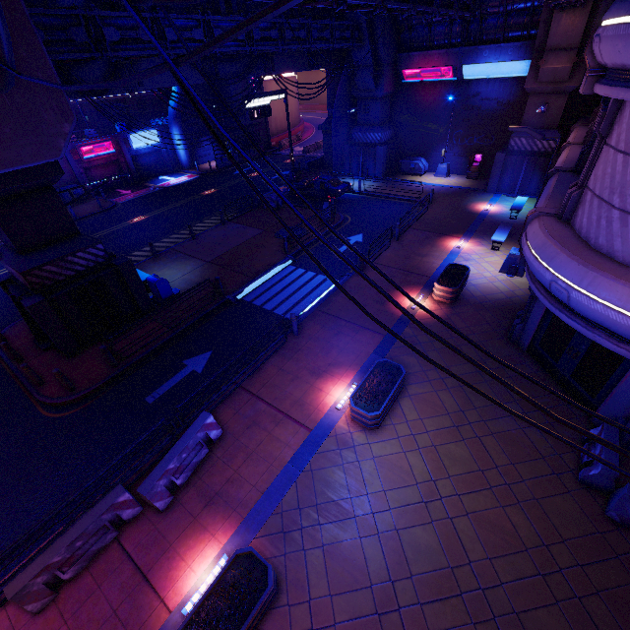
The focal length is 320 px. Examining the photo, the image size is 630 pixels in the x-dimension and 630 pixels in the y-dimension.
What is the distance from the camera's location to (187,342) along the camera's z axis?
13.6m

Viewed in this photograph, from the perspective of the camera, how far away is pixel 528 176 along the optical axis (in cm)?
2222

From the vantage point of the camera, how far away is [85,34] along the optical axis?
1073 cm

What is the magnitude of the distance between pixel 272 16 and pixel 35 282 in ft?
47.5

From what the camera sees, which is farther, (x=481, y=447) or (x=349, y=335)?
(x=349, y=335)

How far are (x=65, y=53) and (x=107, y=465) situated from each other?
1311 centimetres

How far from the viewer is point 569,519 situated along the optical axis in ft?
24.1

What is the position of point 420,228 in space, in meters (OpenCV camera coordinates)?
(6.75, -5.49, 20.09)

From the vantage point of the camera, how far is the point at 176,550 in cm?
745

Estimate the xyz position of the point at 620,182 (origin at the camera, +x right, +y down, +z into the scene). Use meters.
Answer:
(6.72, -2.91, 6.92)

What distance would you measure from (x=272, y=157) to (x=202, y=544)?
137 feet

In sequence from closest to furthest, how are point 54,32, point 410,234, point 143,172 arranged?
point 54,32 < point 410,234 < point 143,172

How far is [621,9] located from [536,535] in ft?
35.4

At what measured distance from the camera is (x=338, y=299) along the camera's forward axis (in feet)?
48.5

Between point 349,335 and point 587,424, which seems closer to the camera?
point 587,424

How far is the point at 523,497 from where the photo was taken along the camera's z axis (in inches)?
306

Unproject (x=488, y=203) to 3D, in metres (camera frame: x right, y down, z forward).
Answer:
(12.39, -7.97, 22.47)

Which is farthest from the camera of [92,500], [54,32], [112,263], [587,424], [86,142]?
[86,142]

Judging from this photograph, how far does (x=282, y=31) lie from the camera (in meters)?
17.2

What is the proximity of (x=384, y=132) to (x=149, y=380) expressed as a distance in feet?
88.2

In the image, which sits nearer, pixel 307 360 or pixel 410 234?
pixel 307 360

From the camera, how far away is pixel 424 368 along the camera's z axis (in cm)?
1116

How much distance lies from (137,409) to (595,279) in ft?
44.8
